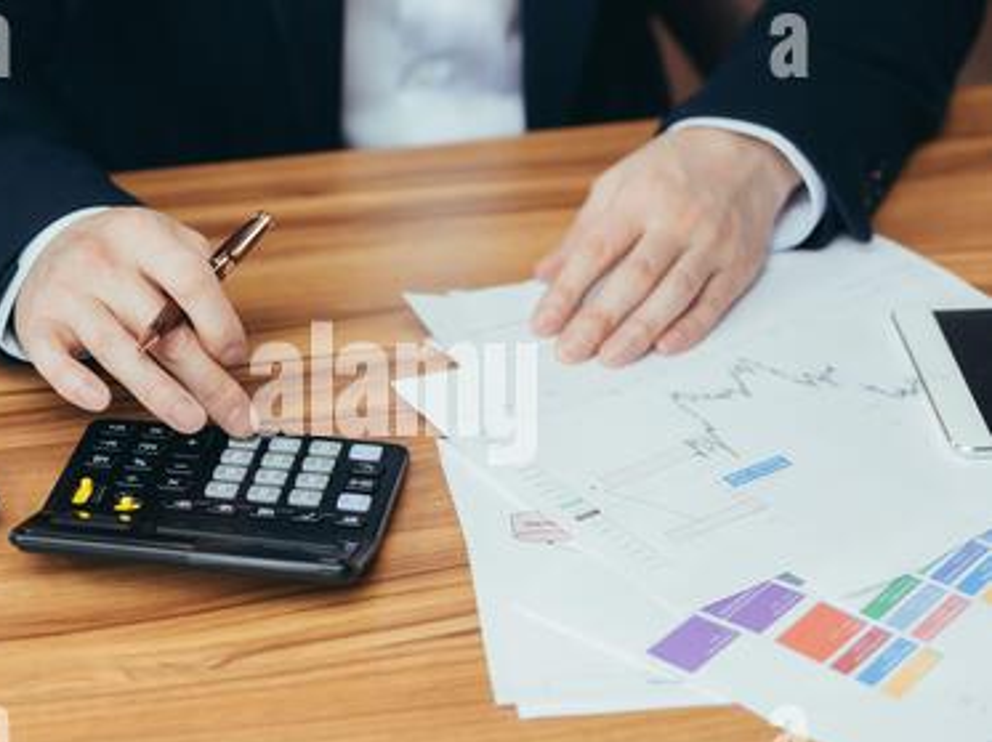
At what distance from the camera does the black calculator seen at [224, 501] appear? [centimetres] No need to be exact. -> 109
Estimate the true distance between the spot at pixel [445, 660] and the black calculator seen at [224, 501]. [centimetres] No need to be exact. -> 15
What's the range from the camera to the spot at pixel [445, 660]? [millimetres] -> 1011
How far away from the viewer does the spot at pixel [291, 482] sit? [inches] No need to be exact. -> 43
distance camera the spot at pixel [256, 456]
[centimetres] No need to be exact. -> 112
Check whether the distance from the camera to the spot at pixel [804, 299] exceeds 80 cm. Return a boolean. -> True
